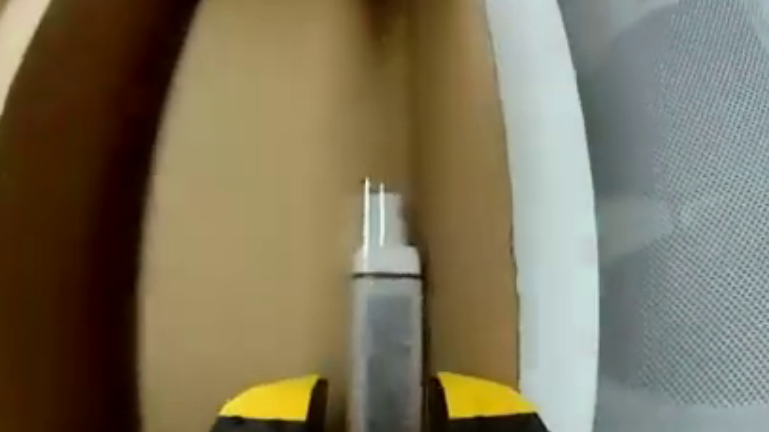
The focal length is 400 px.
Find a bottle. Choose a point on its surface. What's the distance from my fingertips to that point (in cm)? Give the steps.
Where the fingertips would meet: pixel (373, 355), depth ≈ 12.4 cm
Bottle: pixel (389, 299), depth ≈ 14.7 cm
Forward = object depth − fingertip depth = 14.7 − 12.4 = 2.3 cm
Right of the fingertips ≈ 0.6 cm
Down from the fingertips ≈ -1.4 cm
Total distance = √(forward² + right² + down²) = √(2.3² + 0.6² + (-1.4)²) = 2.8 cm
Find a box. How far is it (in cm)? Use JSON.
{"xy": [187, 91], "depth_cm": 17.7}
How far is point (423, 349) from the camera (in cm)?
14.9
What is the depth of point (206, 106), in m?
0.177
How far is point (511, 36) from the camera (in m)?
0.241
